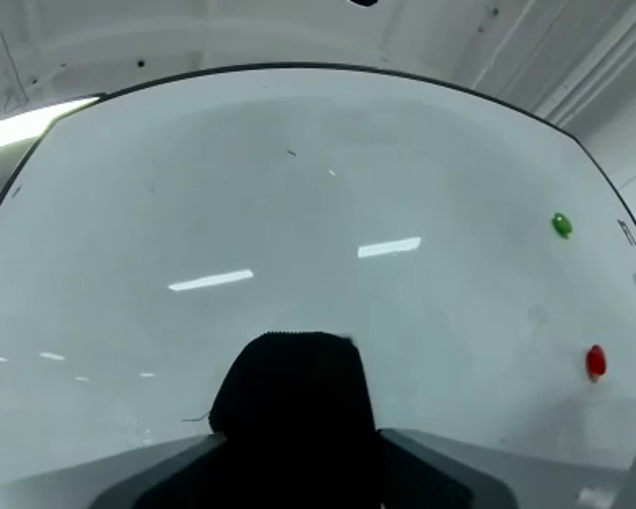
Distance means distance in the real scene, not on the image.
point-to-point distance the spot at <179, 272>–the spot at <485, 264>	231 millimeters.
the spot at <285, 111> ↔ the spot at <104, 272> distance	248 millimeters.
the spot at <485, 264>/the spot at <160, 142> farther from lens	The spot at <160, 142>.
